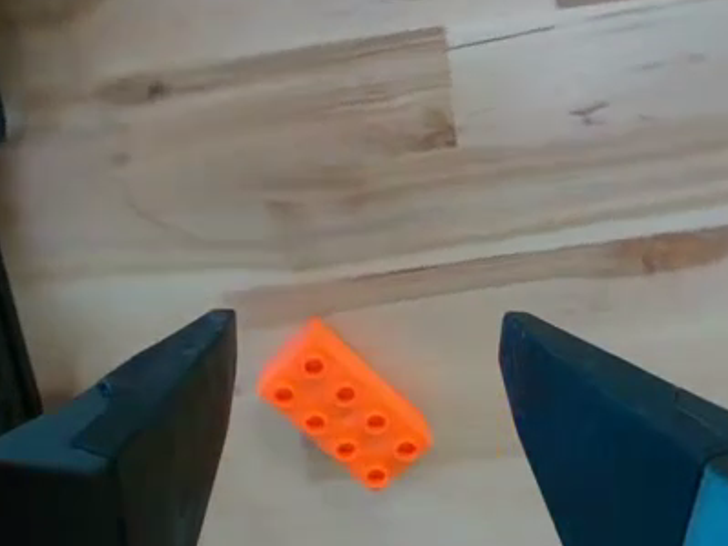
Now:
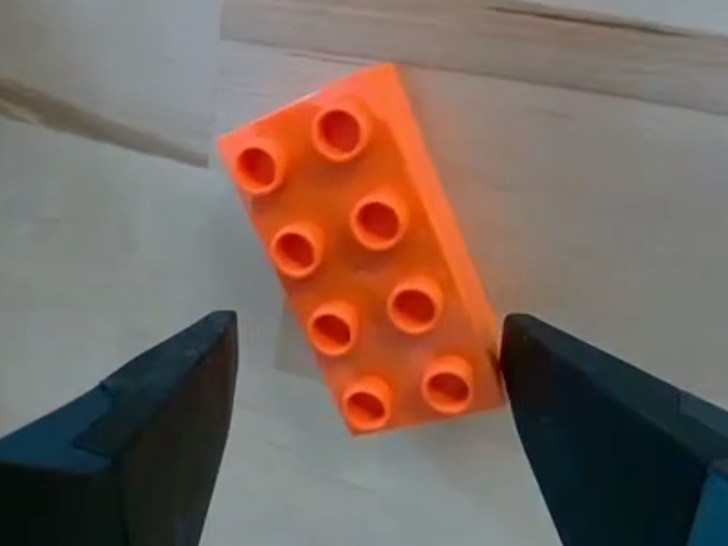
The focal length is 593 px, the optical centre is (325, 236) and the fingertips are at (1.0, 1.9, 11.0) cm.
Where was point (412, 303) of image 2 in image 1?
[374, 420]
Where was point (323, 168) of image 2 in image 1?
[312, 383]
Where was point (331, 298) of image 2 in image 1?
[339, 436]
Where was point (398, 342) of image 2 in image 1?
[376, 440]
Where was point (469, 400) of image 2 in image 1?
[417, 450]
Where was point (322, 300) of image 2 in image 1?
[336, 439]
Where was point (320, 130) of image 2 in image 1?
[305, 370]
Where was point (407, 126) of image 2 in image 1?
[343, 346]
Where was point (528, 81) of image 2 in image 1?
[386, 303]
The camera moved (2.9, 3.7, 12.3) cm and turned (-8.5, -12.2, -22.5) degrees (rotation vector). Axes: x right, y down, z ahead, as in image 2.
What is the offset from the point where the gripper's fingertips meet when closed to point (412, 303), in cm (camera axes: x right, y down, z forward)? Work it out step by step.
Match in image 1: (374, 420)
Lens distortion: small
Without the rotation = (374, 420) rotated by (8.5, 12.2, 22.5) degrees = (440, 362)
Disparity in y = 362 - 303 = 59 px
Pixels from centre = 362 - 236 = 126 px
Depth = (focal length × move down - pixels from centre × move ahead) / disparity = (593 × 3.7 - 126 × 12.3) / 59 = (2194.1 - 1549.8) / 59 = 644.3 / 59 = 10.9 cm
Right of the camera = (x - centre x) × depth / focal length = (412 - 325) × 10.9 / 593 = 1.6 cm
Down from the camera = (y - centre y) × depth / focal length = (303 - 236) × 10.9 / 593 = 1.2 cm
Offset = (right, down, depth) - fingertips = (1.6, 1.2, 10.9) - (1.0, 1.9, 11.0) = (0.6, -0.7, -0.1) cm
Would closing now pinch that exact spot? yes
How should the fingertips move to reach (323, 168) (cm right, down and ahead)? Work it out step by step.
Match in image 1: (312, 383)
Lens distortion: small
Without the rotation = (312, 383) rotated by (8.5, 12.2, 22.5) degrees = (397, 304)
Disparity in y = 304 - 168 = 136 px
Pixels from centre = 304 - 236 = 68 px
Depth = (focal length × move down - pixels from centre × move ahead) / disparity = (593 × 3.7 - 68 × 12.3) / 136 = (2194.1 - 836.4) / 136 = 1357.7 / 136 = 10.0 cm
Right of the camera = (x - centre x) × depth / focal length = (323 - 325) × 10.0 / 593 = 0.0 cm
Down from the camera = (y - centre y) × depth / focal length = (168 - 236) × 10.0 / 593 = -1.1 cm
Offset = (right, down, depth) - fingertips = (0.0, -1.1, 10.0) - (1.0, 1.9, 11.0) = (-1.0, -3.0, -1.0) cm
Would closing now pinch that exact spot? no
